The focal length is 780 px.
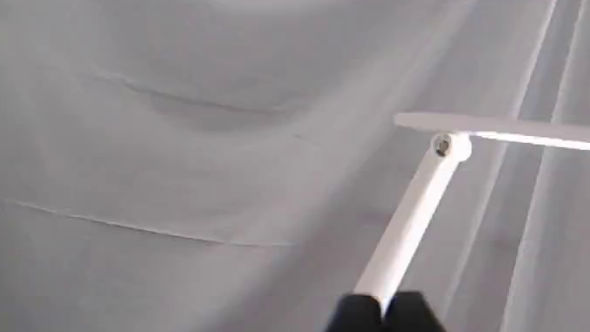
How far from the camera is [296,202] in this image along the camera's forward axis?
4.838 ft

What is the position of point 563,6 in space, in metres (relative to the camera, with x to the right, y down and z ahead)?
(0.509, -0.303, 1.449)

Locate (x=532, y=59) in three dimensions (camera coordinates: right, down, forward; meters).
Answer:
(0.441, -0.198, 1.427)

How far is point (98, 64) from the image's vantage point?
4.816 ft

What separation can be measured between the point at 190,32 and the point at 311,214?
15.86 inches

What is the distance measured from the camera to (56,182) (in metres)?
1.47

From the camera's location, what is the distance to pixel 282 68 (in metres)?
1.48

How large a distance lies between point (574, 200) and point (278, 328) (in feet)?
1.97

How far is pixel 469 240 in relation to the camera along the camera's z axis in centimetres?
142.6

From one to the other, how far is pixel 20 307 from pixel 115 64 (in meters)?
0.47

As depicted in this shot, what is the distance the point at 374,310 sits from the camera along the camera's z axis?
0.353 feet

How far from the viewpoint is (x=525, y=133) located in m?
0.51

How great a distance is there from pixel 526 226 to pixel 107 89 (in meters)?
0.81

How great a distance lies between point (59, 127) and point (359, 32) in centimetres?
57.2

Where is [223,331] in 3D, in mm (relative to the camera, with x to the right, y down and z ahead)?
(-131, 306, 1479)

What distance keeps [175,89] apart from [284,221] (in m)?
0.32

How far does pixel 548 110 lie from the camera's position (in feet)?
4.76

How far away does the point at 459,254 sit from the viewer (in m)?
1.43
